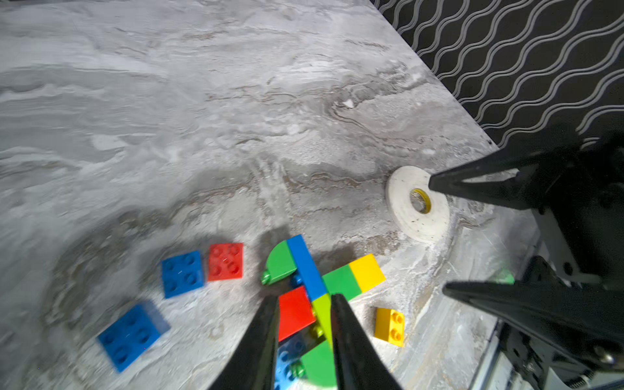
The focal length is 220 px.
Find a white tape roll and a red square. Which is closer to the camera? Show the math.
White tape roll: at (425, 226), depth ≈ 34.1 cm
Red square: at (226, 253), depth ≈ 21.4 cm
Comparison: 21.4 < 34.1
Answer: red square
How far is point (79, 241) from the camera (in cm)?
21.1
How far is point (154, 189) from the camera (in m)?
0.25
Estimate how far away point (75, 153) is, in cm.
23.7
